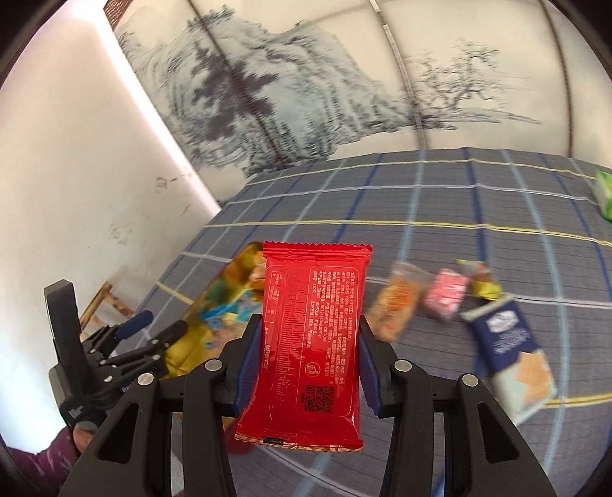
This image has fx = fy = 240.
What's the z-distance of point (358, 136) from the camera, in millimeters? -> 640
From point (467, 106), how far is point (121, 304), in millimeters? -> 1309
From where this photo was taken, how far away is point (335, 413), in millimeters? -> 89
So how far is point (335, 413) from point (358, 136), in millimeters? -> 723
